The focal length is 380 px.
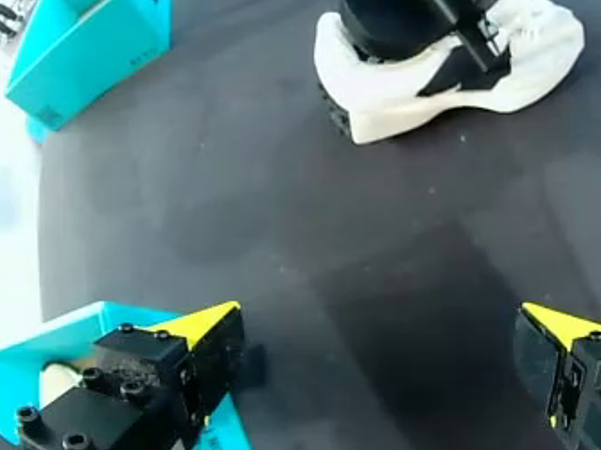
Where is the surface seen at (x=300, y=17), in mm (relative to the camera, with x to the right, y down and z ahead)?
(-10, -278, 460)

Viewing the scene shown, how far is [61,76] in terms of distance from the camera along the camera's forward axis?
502 millimetres

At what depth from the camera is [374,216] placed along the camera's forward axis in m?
0.354

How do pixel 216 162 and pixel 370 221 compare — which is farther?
pixel 216 162

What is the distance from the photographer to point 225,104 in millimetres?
458

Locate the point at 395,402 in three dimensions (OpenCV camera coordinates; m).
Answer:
(0.075, 0.160, 0.304)

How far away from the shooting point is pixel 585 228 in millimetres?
275

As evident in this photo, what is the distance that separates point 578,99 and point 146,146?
1.772 feet

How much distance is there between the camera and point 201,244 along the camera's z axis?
0.414 meters

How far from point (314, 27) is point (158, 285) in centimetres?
37.4

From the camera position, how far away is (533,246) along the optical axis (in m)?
0.292

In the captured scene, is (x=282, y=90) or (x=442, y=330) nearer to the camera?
(x=442, y=330)

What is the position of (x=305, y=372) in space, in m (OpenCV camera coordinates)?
(0.000, 0.138, 0.340)

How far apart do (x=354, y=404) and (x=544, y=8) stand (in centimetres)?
41.6

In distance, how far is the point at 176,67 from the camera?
518 millimetres

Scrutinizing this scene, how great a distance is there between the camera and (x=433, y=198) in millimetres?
338

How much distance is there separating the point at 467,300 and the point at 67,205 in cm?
57.4

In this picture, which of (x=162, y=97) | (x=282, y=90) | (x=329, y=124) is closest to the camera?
(x=329, y=124)

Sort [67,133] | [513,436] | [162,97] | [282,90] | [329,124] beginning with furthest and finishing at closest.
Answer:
[67,133] > [162,97] > [282,90] > [329,124] > [513,436]

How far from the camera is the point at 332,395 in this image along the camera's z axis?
0.326 m

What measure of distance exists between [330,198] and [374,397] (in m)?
0.195

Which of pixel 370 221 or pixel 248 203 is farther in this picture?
pixel 248 203

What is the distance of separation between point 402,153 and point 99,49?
48.1cm
